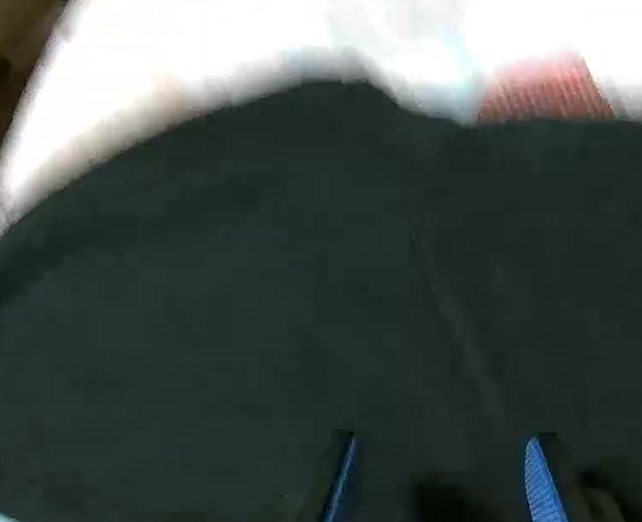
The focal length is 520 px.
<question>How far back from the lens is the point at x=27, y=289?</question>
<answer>9.4 inches</answer>
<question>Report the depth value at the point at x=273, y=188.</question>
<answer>8.1 inches</answer>
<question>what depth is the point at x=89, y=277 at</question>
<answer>8.7 inches</answer>
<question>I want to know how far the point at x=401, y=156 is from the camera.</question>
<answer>7.7 inches</answer>
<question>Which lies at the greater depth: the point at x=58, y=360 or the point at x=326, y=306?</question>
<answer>the point at x=58, y=360</answer>
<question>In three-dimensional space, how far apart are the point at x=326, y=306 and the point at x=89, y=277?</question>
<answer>4.6 inches</answer>
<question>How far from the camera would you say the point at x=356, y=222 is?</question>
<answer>7.3 inches</answer>
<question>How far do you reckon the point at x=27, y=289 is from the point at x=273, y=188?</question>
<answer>5.6 inches</answer>
